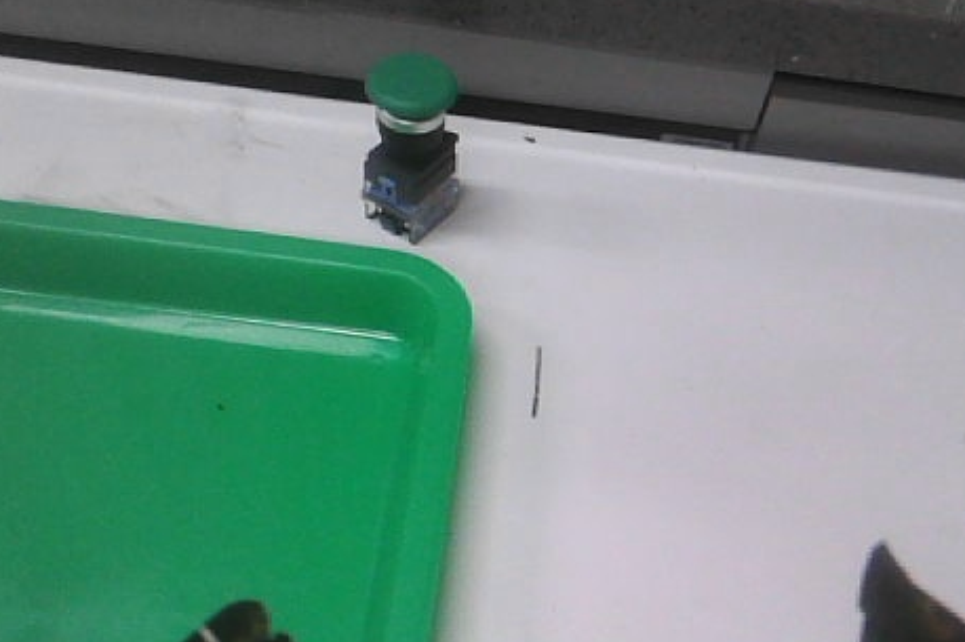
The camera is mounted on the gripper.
Operator: Would the green button go between two walls 2 cm apart?
Robot: no
